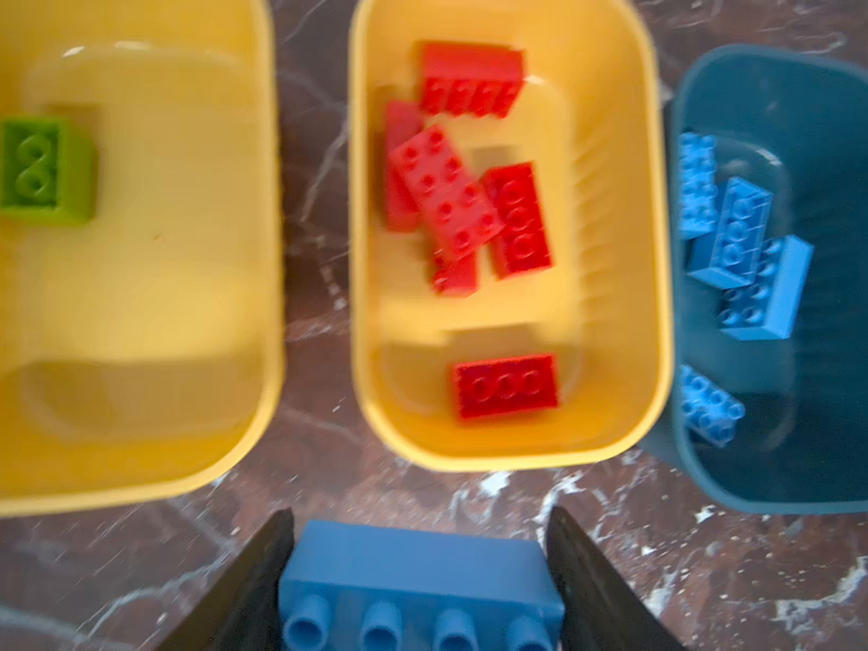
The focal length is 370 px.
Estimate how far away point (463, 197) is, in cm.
19.0
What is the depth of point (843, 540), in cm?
27.6
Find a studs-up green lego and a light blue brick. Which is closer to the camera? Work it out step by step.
Studs-up green lego: at (47, 154), depth: about 19.4 cm
Light blue brick: at (723, 263), depth: about 24.9 cm
Comparison: 19.4 < 24.9
Answer: studs-up green lego
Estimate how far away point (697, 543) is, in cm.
26.0
